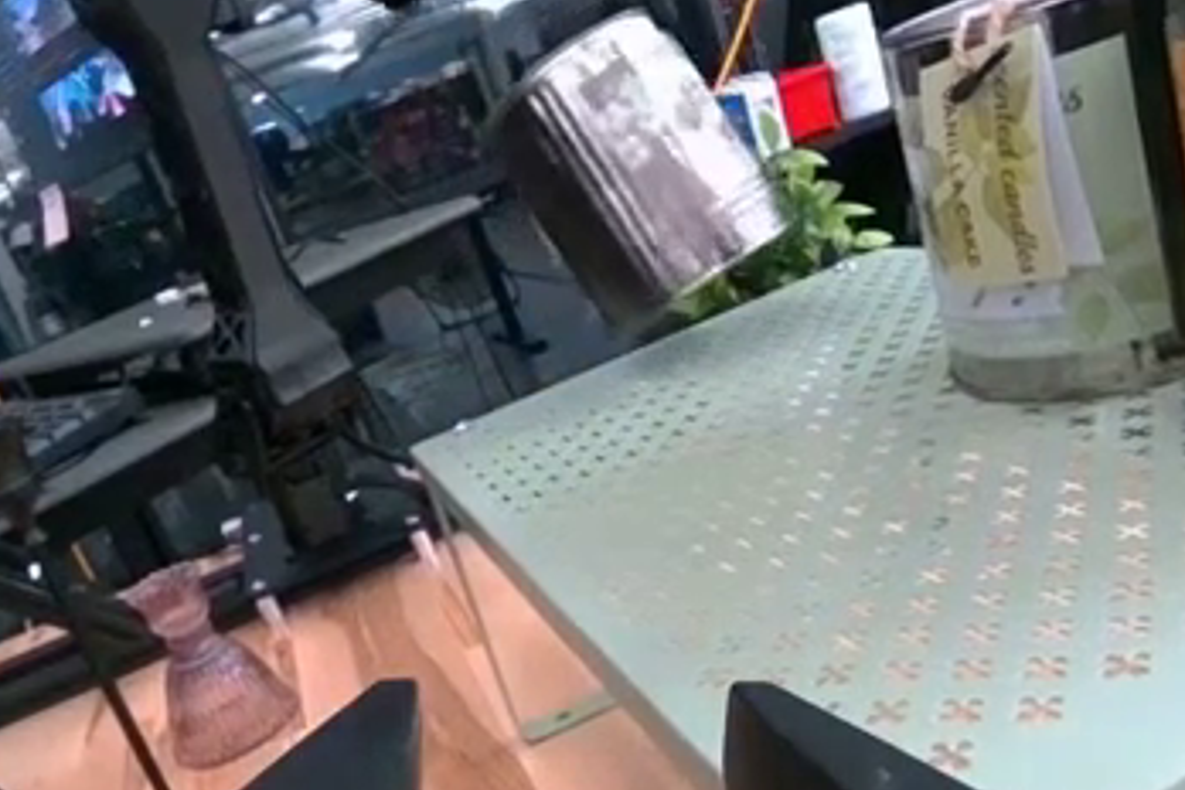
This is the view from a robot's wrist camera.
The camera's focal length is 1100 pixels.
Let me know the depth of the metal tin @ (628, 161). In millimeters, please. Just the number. 364
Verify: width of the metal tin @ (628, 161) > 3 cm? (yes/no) yes
